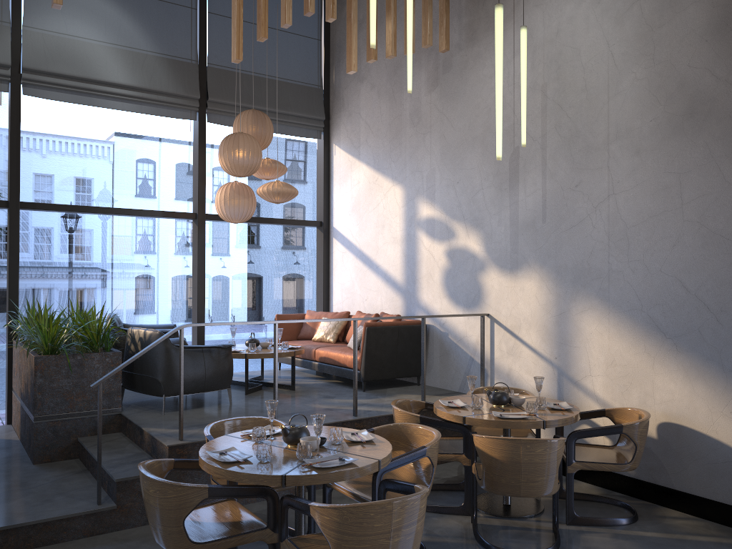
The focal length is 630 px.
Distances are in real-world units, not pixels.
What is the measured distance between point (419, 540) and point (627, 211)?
3.37m

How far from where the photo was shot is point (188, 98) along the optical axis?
25.9 ft

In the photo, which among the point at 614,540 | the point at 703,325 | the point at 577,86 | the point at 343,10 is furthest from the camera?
the point at 343,10

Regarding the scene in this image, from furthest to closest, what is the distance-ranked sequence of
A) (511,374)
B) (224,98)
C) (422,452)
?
(224,98), (511,374), (422,452)

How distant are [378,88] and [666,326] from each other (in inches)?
186

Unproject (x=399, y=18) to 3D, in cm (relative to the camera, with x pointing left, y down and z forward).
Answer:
(-40, -310, 769)

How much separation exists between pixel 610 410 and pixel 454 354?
6.95 feet

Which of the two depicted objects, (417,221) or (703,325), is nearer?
(703,325)

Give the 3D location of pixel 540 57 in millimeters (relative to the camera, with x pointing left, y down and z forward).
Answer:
(-1621, -2012, 5879)

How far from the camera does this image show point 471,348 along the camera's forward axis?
6.60 m

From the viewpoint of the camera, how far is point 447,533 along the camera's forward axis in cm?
430

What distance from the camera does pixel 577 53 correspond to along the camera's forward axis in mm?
5535

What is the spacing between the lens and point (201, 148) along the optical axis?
7977mm

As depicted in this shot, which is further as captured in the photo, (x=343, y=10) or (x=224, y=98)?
(x=343, y=10)

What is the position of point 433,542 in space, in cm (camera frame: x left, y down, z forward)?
(-44, 175, 414)

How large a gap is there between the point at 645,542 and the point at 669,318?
1637 mm

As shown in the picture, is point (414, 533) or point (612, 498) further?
point (612, 498)

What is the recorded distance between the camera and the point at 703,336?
15.1 ft

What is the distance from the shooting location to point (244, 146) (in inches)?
261

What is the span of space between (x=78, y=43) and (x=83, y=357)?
12.7 ft

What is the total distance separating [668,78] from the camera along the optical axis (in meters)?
4.85

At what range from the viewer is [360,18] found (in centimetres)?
840

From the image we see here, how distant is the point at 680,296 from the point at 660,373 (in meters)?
0.62
